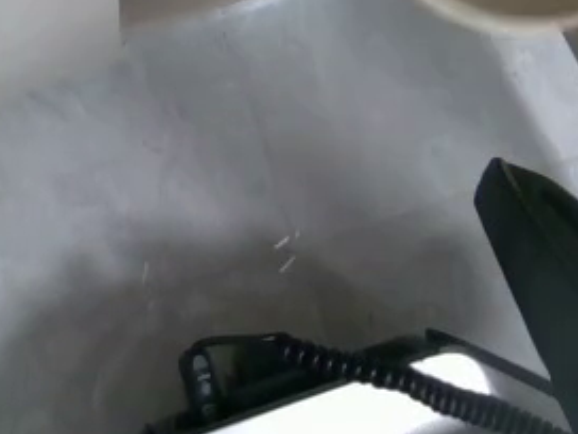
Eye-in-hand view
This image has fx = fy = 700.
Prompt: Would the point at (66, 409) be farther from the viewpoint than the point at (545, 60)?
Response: No

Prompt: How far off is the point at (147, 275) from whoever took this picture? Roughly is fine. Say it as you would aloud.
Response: Seventy centimetres

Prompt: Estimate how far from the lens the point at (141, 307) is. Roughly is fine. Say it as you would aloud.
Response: Seventy centimetres

